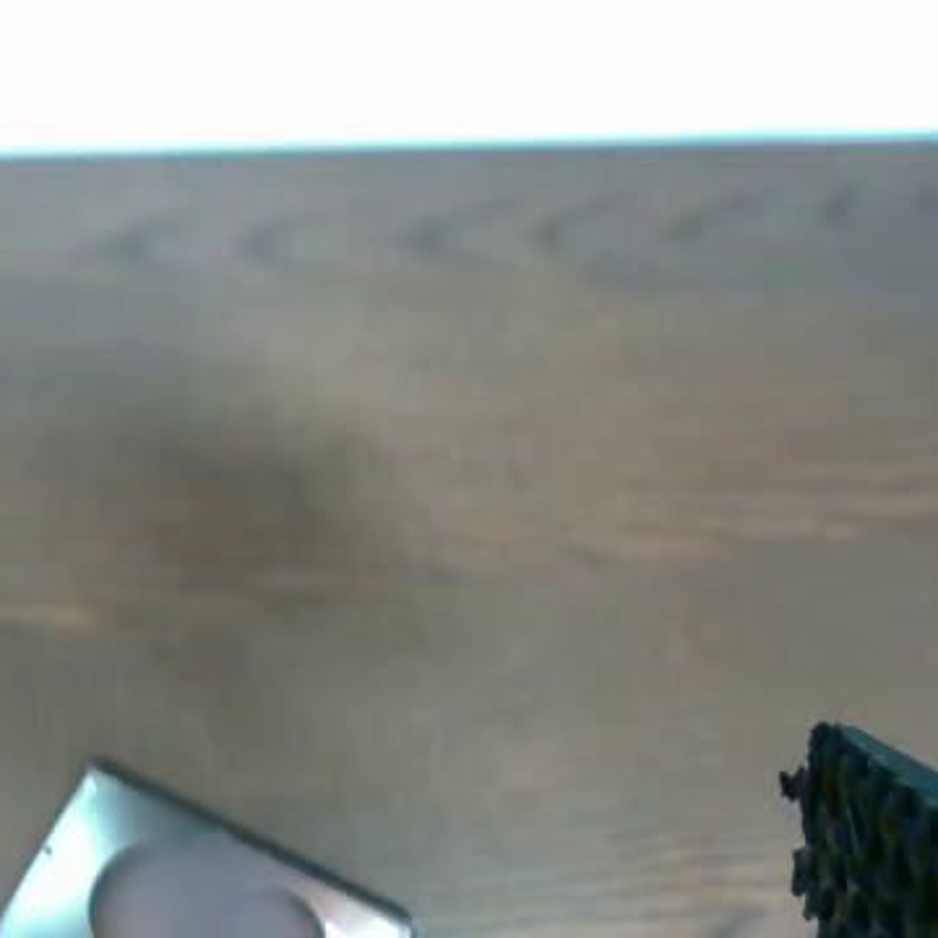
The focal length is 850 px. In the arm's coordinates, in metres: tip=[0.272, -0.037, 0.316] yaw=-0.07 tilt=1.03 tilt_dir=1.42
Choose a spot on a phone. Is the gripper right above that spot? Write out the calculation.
Phone: at (207, 884)
Going straight down, the gripper lands: below the image
Gap right in the image ≈ -0.041 m
Gap up in the image ≈ 0.021 m
Image right, in the arm's axes = (cos(yaw), sin(yaw)) = (cos(-0.07), sin(-0.07)) = (0.998, -0.070)
Image up, in the arm's axes = (-sin(yaw), cos(yaw)) = (0.070, 0.998)
Move = gap right * image right + gap up * image up = -0.041 * (0.998, -0.070) + 0.021 * (0.070, 0.998) = (-0.039, 0.024) m
New position = tip + move = (0.272, -0.037) + (-0.039, 0.024) = (0.233, -0.013) m
Length of the move = sqrt((-0.039)^2 + 0.024^2) = 0.046 m
Lined up (within 0.02 m)? 0.046 >= 0.02, so no
